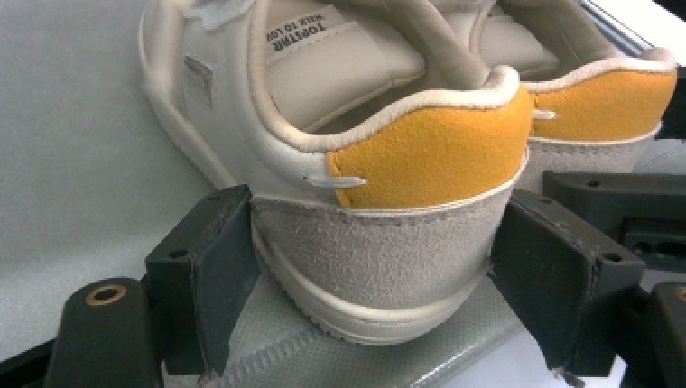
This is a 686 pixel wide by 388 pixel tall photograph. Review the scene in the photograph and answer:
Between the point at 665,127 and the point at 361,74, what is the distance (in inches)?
4.63

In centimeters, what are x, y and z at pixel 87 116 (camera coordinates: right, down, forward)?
(-9.0, -2.7, 13.6)

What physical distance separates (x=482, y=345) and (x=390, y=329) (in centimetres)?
3.7

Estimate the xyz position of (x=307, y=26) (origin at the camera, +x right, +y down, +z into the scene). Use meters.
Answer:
(-0.010, -0.046, 0.108)

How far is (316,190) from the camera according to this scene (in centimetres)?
7.5

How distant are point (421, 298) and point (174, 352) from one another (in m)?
0.056

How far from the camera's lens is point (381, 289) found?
0.311 ft

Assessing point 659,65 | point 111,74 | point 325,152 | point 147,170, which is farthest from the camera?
point 111,74

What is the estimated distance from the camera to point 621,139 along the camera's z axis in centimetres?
11.0

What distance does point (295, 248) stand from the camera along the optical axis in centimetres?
8.5

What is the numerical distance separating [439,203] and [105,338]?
5.8 cm

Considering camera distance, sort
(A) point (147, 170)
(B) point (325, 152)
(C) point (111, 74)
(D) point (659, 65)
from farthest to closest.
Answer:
(C) point (111, 74), (A) point (147, 170), (D) point (659, 65), (B) point (325, 152)

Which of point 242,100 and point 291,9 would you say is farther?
point 291,9

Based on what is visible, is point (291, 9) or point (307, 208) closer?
point (307, 208)

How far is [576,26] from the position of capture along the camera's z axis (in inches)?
4.80

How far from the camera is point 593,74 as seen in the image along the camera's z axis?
103 millimetres

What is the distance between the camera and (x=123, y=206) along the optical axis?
119 mm

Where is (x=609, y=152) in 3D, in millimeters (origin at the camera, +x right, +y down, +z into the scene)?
(75, -12, 111)

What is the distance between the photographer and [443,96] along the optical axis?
0.064 meters

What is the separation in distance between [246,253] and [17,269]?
0.066 m

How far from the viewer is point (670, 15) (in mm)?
320

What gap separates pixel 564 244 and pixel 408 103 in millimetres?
39

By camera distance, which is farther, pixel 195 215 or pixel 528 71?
pixel 528 71
